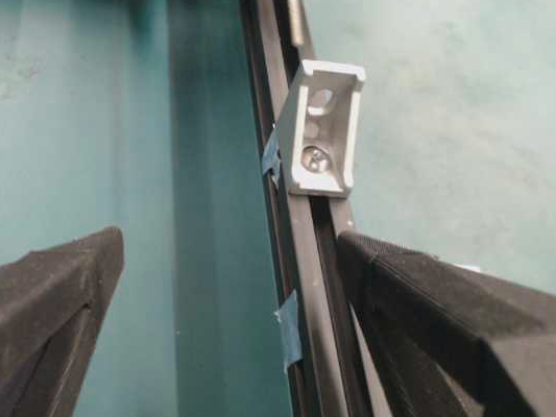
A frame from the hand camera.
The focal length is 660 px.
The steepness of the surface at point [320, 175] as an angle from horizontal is 1°.
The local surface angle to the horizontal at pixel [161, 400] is 0°.
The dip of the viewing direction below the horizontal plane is 48°.
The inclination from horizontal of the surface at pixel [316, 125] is 58°.
